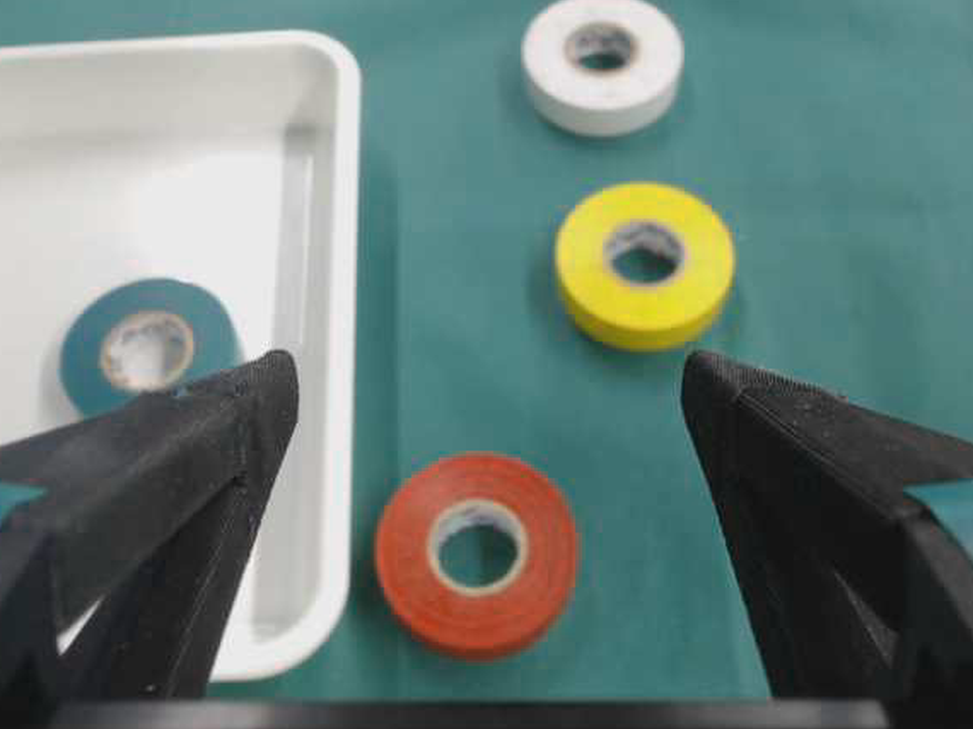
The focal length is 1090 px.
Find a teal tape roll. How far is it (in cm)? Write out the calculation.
Position in the image: (157, 333)
Endpoints: (61, 368), (224, 309)
Apparent span = √((224 − 61)² + (368 − 309)²) = 173 px
True span ≈ 7.0 cm
Depth = focal length × true span / apparent span = 1090 × 7.0 / 173 = 44.1 cm
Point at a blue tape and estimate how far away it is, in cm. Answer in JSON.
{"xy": [195, 306], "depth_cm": 45.7}
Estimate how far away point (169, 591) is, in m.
0.132
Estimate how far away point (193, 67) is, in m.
0.508
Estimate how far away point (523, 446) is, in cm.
44.1
